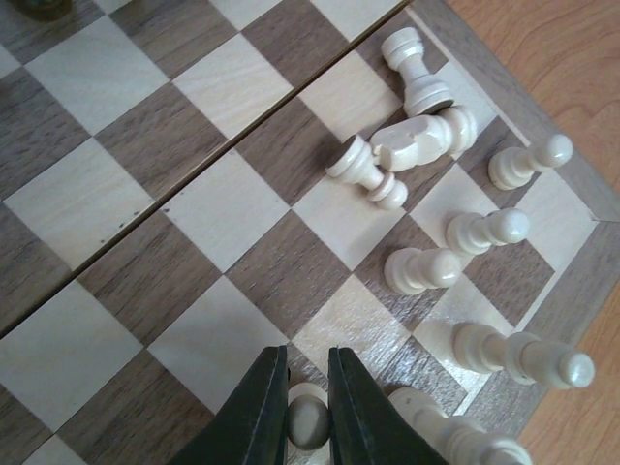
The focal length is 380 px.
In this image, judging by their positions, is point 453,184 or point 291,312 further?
point 453,184

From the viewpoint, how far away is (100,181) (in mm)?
114

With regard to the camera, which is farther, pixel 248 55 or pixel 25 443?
pixel 248 55

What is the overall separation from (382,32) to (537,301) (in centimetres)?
12.0

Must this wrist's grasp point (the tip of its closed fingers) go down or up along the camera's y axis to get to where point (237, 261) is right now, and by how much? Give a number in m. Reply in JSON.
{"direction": "up", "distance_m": 0.026}

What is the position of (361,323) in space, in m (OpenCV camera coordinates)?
(0.018, 0.030, 0.126)

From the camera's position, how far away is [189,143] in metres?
0.122

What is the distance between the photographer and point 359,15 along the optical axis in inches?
5.71

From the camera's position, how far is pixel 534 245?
149 mm

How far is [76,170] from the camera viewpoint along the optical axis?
113 mm

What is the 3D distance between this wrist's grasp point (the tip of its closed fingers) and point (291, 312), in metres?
0.028

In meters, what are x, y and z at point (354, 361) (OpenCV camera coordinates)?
(0.010, 0.027, 0.081)

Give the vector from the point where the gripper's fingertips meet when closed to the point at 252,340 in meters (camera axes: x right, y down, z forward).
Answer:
(-0.017, -0.002, 0.022)

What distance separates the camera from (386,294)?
0.130 m

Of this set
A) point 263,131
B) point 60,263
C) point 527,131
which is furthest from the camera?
point 527,131

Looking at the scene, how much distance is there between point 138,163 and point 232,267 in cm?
4.4

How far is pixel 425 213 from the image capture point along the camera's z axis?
0.139 meters

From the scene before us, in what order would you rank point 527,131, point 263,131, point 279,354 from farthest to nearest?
point 527,131
point 263,131
point 279,354

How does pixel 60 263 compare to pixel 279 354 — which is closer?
pixel 279 354

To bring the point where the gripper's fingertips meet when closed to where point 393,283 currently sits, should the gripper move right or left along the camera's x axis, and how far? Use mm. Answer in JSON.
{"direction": "right", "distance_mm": 28}

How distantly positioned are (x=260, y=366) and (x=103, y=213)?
7.0cm

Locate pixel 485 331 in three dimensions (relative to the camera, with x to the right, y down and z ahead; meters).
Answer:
(0.061, 0.033, 0.128)

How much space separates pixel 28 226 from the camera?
107 millimetres

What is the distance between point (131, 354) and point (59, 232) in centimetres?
4.1

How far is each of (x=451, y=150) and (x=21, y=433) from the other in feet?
0.515

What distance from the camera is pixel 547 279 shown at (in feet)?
0.485
